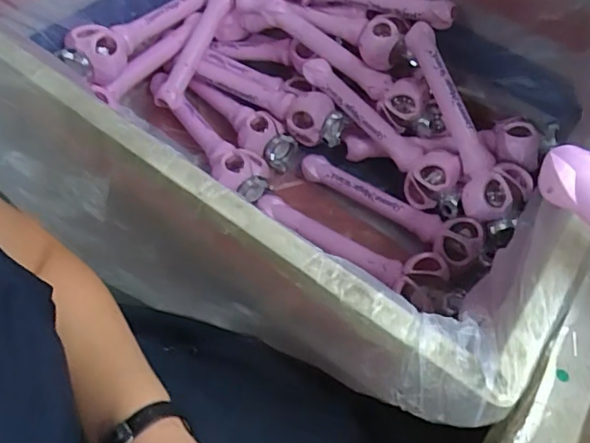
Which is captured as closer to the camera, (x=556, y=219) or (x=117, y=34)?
(x=556, y=219)

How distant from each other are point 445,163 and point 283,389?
48.1 centimetres

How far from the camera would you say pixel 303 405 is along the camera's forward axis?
0.500 meters

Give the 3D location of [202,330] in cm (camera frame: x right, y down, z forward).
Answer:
(-8.7, 10.1, 52.5)

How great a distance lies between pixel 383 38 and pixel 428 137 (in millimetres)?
185

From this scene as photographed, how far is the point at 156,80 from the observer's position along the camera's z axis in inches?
38.69

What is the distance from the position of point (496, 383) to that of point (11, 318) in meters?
0.311

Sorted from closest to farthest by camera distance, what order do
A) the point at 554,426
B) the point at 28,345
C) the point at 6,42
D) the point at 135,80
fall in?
the point at 28,345
the point at 554,426
the point at 6,42
the point at 135,80

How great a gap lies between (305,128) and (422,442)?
544 millimetres

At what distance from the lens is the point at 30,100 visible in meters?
0.529

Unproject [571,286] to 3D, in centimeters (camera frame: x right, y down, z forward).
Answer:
(22.9, 5.3, 43.0)

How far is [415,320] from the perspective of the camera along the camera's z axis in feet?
1.339

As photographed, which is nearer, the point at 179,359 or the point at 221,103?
the point at 179,359

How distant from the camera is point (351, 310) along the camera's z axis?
16.48 inches

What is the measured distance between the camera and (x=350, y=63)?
881mm

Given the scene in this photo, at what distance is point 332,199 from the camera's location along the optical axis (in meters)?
0.919

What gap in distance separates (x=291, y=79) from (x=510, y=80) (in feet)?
1.265

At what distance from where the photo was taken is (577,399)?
40.4 centimetres

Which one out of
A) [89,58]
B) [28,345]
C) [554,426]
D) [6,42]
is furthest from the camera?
[89,58]

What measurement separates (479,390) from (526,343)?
54 mm

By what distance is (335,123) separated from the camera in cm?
88.7

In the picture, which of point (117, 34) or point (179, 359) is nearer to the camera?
point (179, 359)

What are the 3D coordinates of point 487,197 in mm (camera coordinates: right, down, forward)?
(293, -38, 783)
